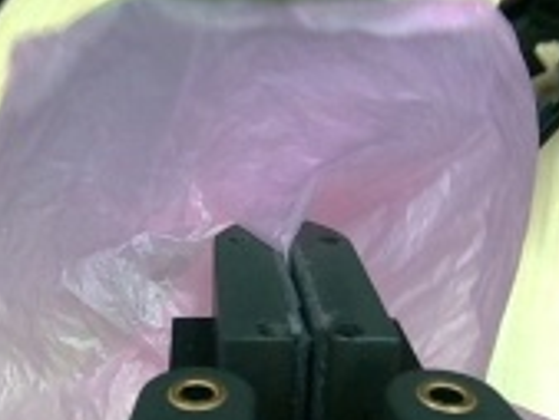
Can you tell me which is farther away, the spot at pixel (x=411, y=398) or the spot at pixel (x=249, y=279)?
the spot at pixel (x=249, y=279)
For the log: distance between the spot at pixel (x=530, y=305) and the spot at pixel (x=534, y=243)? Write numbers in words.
five centimetres
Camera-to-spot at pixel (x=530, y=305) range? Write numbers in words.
forty-six centimetres
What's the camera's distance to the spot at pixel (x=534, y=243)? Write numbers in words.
forty-nine centimetres
